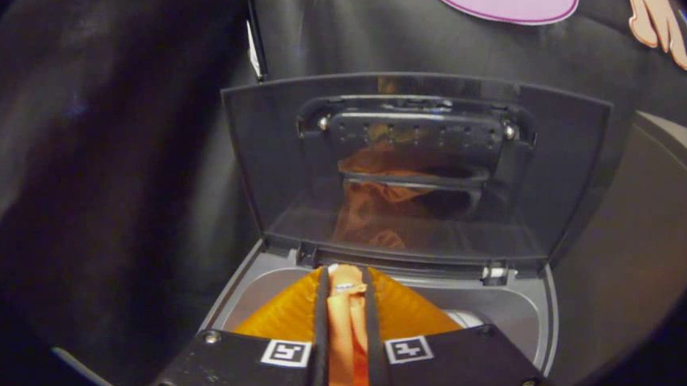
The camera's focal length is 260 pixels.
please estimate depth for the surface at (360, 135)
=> 0.190 m
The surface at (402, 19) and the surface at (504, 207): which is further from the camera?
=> the surface at (402, 19)
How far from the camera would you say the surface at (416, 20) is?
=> 0.309 m
